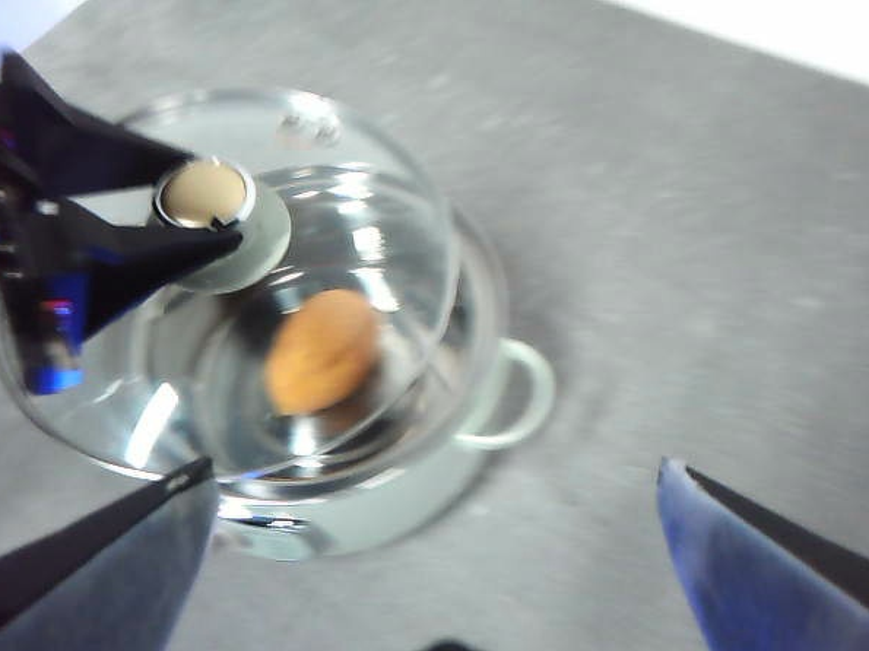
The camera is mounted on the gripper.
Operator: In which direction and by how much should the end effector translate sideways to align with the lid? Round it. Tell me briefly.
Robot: Something like 0.07 metres to the left.
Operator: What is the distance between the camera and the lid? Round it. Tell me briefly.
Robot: It's about 0.42 metres away.
